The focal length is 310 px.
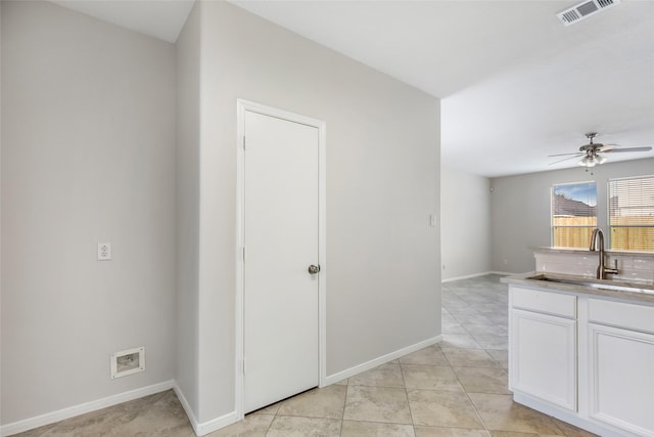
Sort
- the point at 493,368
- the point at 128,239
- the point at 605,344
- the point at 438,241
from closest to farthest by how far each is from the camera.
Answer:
1. the point at 605,344
2. the point at 128,239
3. the point at 493,368
4. the point at 438,241

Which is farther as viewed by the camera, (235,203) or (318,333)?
(318,333)

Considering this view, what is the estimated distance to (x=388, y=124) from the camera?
300 cm

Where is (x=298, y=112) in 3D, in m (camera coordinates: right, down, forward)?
(-0.21, -0.81, 2.36)

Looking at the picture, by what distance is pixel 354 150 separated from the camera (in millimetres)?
2711

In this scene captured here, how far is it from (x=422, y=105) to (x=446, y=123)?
1248mm

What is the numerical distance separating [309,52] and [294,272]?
1.71 meters

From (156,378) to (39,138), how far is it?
1.86 m

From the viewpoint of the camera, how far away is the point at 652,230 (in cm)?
642

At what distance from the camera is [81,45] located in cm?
215

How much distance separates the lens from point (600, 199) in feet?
23.1

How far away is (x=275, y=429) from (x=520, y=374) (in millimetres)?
1716

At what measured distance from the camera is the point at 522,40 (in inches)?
95.7

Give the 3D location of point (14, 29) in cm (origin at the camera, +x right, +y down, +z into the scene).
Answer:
(-194, -118, 194)

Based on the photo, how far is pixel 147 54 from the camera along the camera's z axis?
2.39m

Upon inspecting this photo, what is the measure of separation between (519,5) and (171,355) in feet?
11.6

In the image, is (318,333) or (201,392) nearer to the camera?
(201,392)

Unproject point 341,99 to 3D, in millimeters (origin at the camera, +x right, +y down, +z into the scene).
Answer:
(126, -1008, 2645)

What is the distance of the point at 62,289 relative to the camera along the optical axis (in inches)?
81.5

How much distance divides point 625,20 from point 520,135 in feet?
9.70

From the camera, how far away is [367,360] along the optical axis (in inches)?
110

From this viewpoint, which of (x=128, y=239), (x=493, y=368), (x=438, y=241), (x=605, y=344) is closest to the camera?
(x=605, y=344)

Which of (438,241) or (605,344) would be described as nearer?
(605,344)
